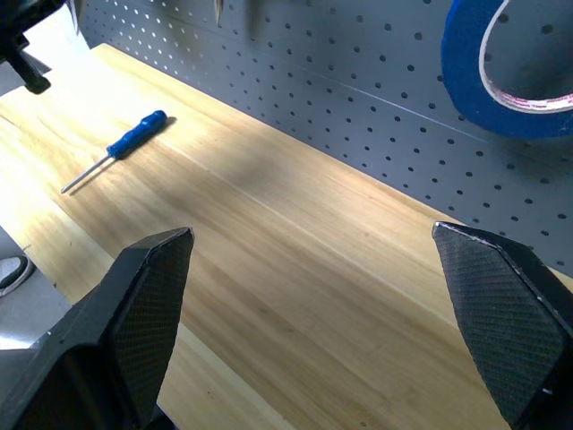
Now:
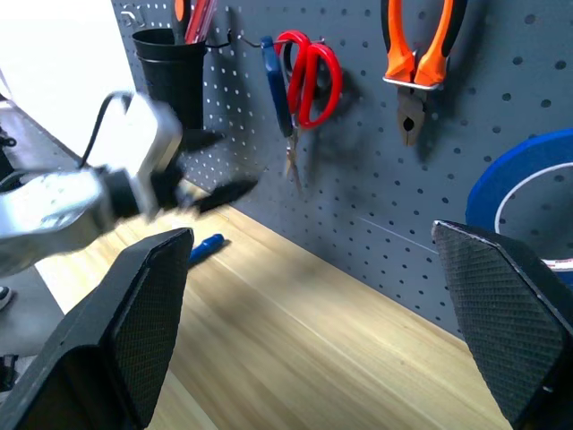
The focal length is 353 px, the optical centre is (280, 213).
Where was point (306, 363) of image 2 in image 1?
[264, 243]
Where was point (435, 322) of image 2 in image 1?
[402, 189]
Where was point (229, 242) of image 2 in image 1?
[174, 119]
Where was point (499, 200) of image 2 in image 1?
[489, 19]
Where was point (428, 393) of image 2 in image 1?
[391, 262]
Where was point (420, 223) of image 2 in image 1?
[387, 73]
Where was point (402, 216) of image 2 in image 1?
[367, 66]
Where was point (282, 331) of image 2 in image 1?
[237, 212]
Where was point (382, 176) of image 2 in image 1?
[341, 12]
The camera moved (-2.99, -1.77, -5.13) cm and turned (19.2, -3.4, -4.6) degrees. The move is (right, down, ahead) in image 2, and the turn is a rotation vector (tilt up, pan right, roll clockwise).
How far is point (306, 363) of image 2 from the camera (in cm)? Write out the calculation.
Match in image 1: (264, 243)
Lens distortion: small
Corrected for the turn = (264, 243) rotated by (-19.2, 3.4, 4.6) degrees = (277, 370)
Parallax in x = 277 − 306 = -29 px
Pixels from centre = 277 − 280 = -3 px
Depth = (focal length × move right − pixels from centre × move ahead) ÷ parallax = (353 × (-2.99) − (-3) × (-5.13)) ÷ (-29) = (-1055.47 − 15.39) ÷ (-29) = -1070.86 ÷ (-29) = 36.9 cm
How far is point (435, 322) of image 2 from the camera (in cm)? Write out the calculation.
Match in image 1: (402, 189)
Lens distortion: small
Corrected for the turn = (402, 189) rotated by (-19.2, 3.4, 4.6) degrees = (428, 322)
Parallax in x = 428 − 435 = -7 px, too small to triangulate
Depth ≈ 40.6 cm
